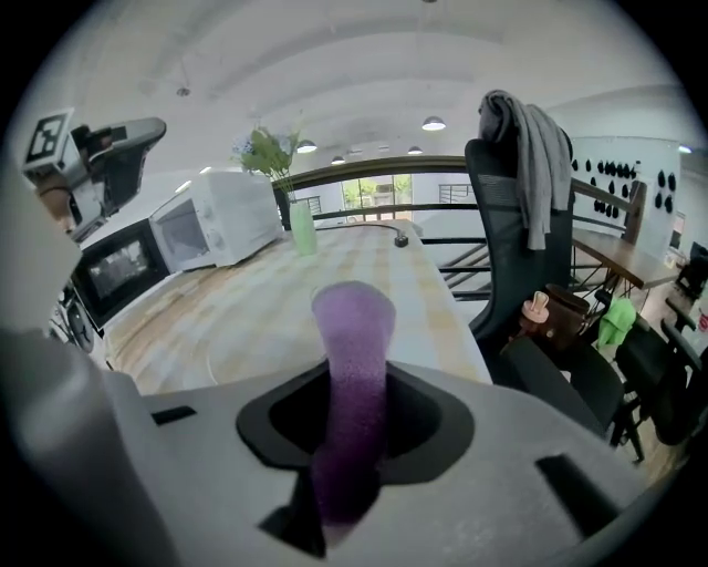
depth of pixel 314,375
A) 4cm
B) 2cm
C) 8cm
C)
Which one is farther, camera-wise: pixel 240,249 or pixel 280,171?
A) pixel 240,249
B) pixel 280,171
A)
Distance of pixel 246,358 from the lens?
A) 9cm
B) 21cm
C) 14cm
C)
Estimate, in the real 3D scene, the distance from pixel 280,171 to pixel 314,375.
A) 39cm
B) 86cm
A)
Estimate the distance from the camera to pixel 211,245.
A) 16cm
B) 34cm
B)
depth of pixel 285,205 relative to pixel 507,302, how much more
A) 202cm
B) 47cm
C) 98cm
D) 23cm
B)
How far is pixel 507,302 to pixel 211,245?
A) 42cm
B) 76cm
B)
